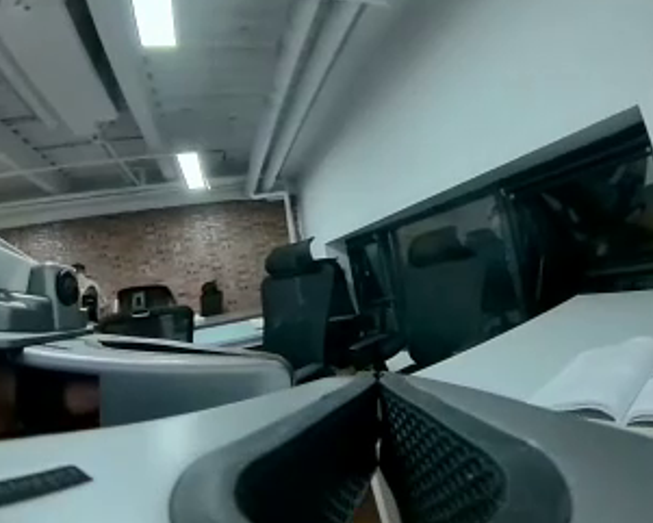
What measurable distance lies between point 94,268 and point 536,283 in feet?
15.368

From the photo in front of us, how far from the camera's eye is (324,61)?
1.904 m

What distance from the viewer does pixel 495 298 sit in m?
1.901

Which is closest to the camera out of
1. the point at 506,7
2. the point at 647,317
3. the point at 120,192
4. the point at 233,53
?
the point at 647,317

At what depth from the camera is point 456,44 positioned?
1375 millimetres

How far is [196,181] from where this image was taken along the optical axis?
366.2 cm

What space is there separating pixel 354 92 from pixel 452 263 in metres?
1.819

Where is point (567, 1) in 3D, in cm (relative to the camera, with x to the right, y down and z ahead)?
(87.6, -95.6, 78.0)

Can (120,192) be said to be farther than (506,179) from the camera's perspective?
Yes

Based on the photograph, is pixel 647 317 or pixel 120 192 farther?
pixel 120 192

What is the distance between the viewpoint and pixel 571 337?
0.684 metres

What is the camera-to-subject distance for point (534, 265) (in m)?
1.611

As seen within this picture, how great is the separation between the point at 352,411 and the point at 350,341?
2.079 metres

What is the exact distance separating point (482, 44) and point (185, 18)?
1.999 meters

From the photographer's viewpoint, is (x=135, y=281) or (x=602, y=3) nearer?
(x=602, y=3)

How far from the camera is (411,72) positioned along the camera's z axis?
1.783 metres

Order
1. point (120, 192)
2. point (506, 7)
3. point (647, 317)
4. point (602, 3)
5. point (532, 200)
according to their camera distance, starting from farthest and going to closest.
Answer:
point (120, 192) → point (532, 200) → point (506, 7) → point (602, 3) → point (647, 317)

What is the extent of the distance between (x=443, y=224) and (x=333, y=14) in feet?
5.177

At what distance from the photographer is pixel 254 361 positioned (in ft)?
0.448

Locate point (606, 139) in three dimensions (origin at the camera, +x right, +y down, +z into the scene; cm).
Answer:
(115.1, -47.7, 99.8)

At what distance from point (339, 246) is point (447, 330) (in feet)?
7.669

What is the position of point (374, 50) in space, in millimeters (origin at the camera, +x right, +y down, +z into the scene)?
(328, -1595, 2156)

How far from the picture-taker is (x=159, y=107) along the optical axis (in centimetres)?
285.7
